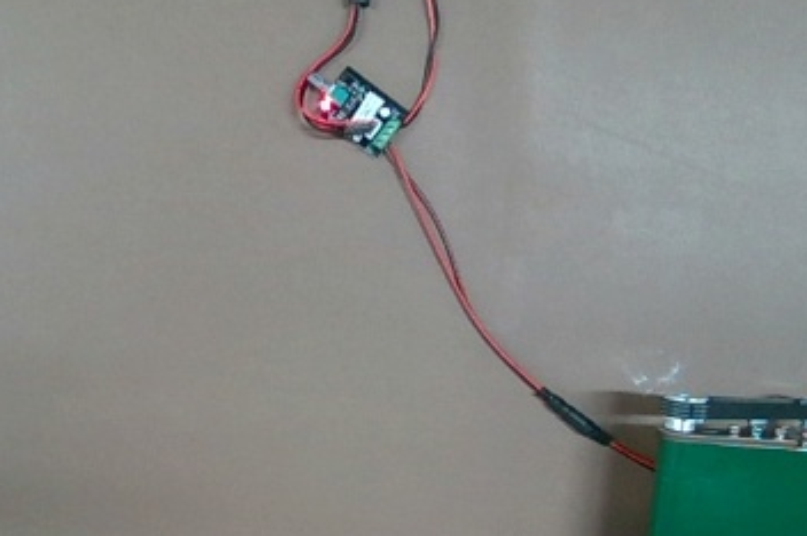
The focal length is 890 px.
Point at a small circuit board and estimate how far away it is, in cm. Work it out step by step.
Pixel: (361, 101)
Edge pixels: (331, 89), (393, 136)
Span in pixels = √((393 - 331)² + (136 - 89)²) = 78 px
Real span ≈ 4.8 cm
Distance from the camera = focal length × real span / span in pixels = 890 × 4.8 / 78 = 54.8 cm
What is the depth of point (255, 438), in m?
0.60
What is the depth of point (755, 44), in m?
0.56
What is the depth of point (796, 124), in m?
0.57
